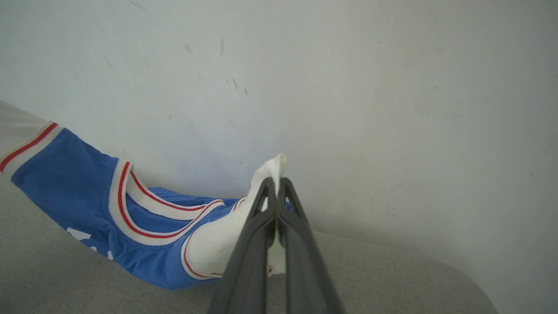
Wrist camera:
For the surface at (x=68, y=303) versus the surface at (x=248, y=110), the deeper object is the surface at (x=248, y=110).
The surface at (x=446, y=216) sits 38 cm from the camera.
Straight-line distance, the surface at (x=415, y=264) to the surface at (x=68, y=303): 46 cm.
